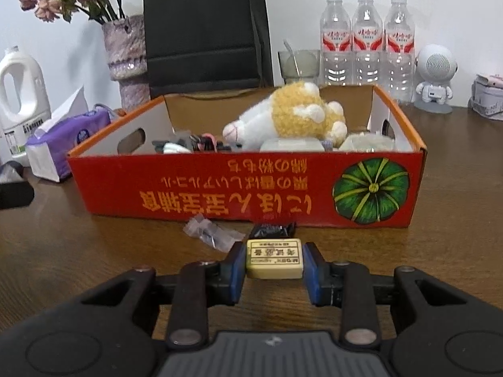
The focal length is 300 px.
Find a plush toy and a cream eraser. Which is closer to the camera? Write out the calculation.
Plush toy: pixel (296, 111), depth ≈ 28.6 cm
Cream eraser: pixel (269, 257), depth ≈ 12.5 cm
Compare the depths: 12.5 < 28.6
Closer: cream eraser
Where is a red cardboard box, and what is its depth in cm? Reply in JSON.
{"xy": [310, 189], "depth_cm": 22.4}
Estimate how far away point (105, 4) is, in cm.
52.0
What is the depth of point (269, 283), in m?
0.20
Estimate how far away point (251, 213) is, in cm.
24.4
